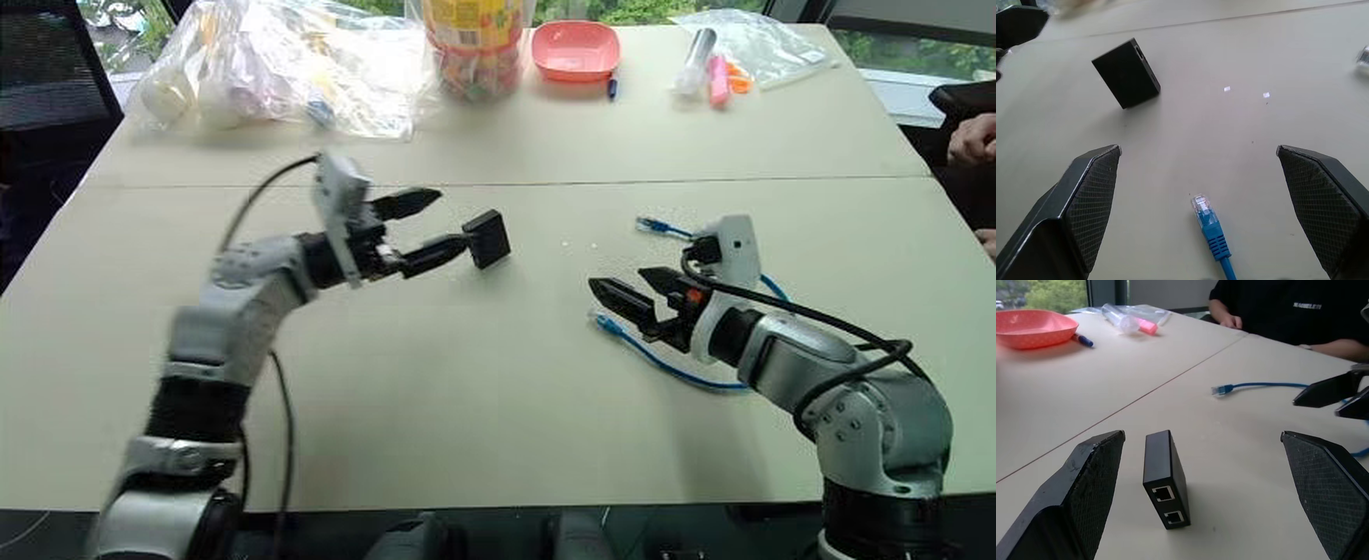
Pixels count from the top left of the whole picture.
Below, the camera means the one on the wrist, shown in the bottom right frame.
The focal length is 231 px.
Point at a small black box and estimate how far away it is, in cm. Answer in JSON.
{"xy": [1165, 479], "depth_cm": 14.0}
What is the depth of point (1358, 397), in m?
0.174
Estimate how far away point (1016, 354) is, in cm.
41.0
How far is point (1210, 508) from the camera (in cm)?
19.1
